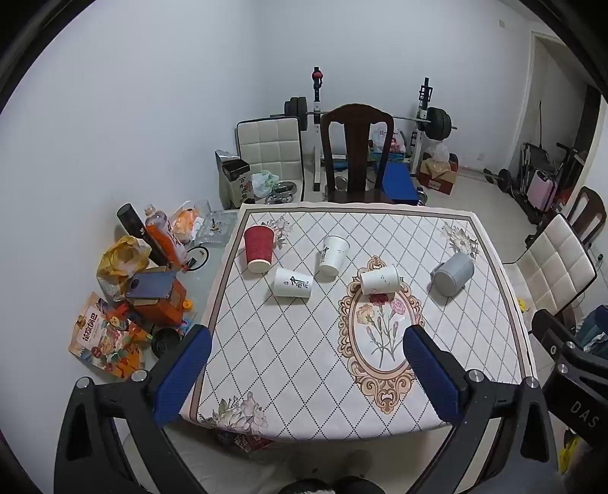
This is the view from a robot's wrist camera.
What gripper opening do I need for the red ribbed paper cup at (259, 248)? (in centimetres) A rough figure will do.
8

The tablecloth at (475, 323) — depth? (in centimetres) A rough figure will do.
47

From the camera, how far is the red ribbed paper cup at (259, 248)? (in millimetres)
595

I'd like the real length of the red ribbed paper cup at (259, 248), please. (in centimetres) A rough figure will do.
13

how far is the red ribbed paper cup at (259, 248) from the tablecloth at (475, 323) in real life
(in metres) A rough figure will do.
0.61

